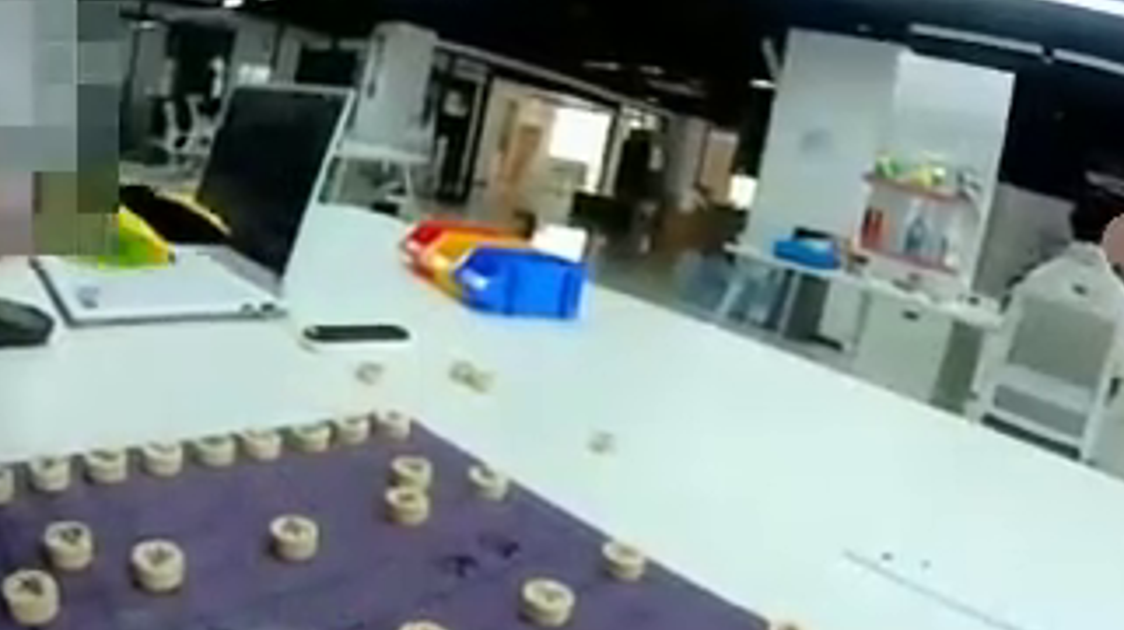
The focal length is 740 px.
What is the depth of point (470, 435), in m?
0.586
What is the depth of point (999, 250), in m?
4.704
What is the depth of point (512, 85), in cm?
536.0
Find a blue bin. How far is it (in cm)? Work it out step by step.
Position in the image: (502, 274)
Edge pixels: (456, 274), (581, 288)
Size in pixels = sqrt((581 - 456)**2 + (288 - 274)**2) = 126 px
Actual size ~ 18.2 cm
Depth = focal length * actual size / size in pixels = 740 * 18.2 / 126 = 106.9 cm
